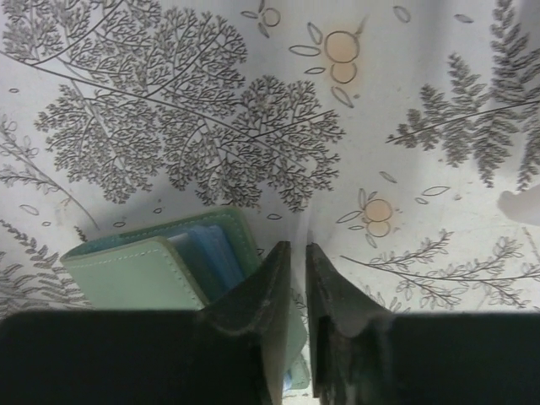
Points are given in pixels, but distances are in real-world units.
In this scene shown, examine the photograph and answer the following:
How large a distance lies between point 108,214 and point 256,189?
69mm

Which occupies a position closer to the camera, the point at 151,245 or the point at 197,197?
the point at 151,245

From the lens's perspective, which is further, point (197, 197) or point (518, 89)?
point (197, 197)

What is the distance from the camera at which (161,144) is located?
14.5 centimetres

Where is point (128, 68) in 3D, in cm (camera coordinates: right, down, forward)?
(-5.0, -4.8, 13.5)

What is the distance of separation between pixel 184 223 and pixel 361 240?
2.85 inches

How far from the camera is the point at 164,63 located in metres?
0.131

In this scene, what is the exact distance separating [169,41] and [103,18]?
0.024 meters

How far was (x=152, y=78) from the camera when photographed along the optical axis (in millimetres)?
135

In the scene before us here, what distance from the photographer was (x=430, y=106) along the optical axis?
0.117 metres

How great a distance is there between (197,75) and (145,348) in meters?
0.113

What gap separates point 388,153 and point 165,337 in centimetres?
10.8

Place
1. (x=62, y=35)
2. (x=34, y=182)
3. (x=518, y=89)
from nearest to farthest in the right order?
1. (x=518, y=89)
2. (x=62, y=35)
3. (x=34, y=182)

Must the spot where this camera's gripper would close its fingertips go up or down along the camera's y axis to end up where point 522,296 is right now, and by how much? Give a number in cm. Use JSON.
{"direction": "down", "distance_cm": 1.8}

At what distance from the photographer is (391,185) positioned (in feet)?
0.431

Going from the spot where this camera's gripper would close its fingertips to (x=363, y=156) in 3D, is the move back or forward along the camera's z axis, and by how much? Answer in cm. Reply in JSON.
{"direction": "back", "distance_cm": 1.9}

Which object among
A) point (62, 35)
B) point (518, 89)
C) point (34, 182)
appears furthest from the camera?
point (34, 182)

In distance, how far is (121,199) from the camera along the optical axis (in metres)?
0.160

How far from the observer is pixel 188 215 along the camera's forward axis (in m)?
0.156

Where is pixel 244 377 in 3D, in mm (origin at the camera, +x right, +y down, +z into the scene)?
(-4, 30, 63)

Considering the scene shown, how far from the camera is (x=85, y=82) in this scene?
0.141 meters

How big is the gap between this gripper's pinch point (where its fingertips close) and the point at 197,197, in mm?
46

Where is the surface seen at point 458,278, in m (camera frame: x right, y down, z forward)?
(0.076, 0.031, 0.141)

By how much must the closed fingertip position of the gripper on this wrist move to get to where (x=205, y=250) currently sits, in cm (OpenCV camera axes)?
(-3.5, -0.2, -1.0)

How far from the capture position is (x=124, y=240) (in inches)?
6.37

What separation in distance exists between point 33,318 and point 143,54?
117 millimetres
